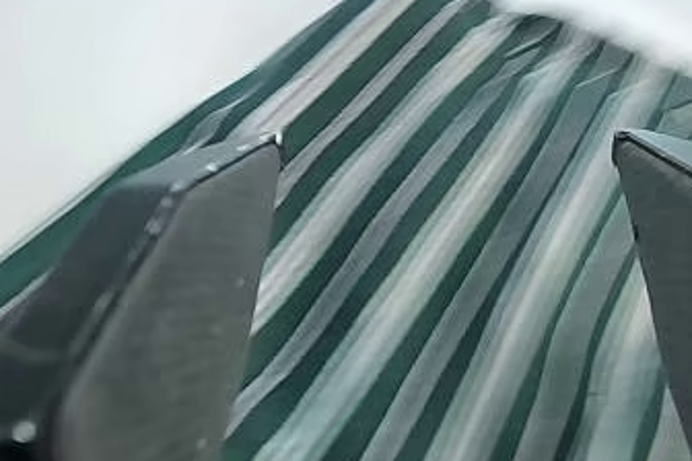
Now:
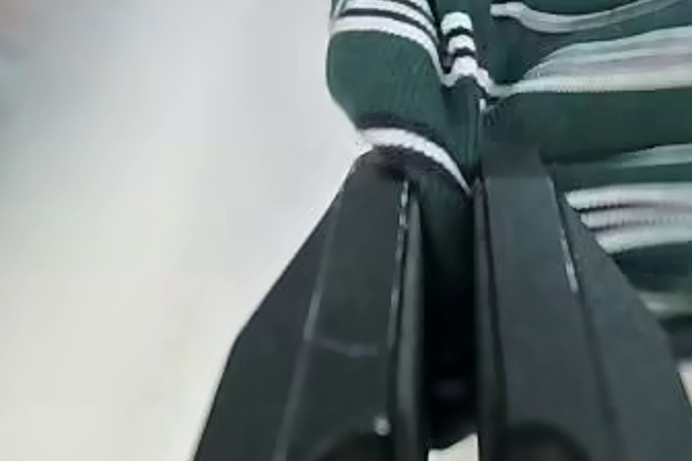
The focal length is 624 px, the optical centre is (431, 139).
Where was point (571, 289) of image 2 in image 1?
on the gripper
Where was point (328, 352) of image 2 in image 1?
on the gripper
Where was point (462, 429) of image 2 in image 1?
on the gripper
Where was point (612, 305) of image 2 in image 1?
on the gripper
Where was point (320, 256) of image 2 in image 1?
on the gripper
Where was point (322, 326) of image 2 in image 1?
on the gripper
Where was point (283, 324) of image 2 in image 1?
on the gripper
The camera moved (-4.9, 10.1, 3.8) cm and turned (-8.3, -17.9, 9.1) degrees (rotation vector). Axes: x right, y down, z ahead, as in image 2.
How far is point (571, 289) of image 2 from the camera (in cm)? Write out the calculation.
Same point in image 1: it moves with the camera, so can't triangulate
Depth by eye ≈ 6.1 cm
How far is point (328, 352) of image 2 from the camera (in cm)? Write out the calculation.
Same point in image 1: it moves with the camera, so can't triangulate
Depth by eye ≈ 5.8 cm
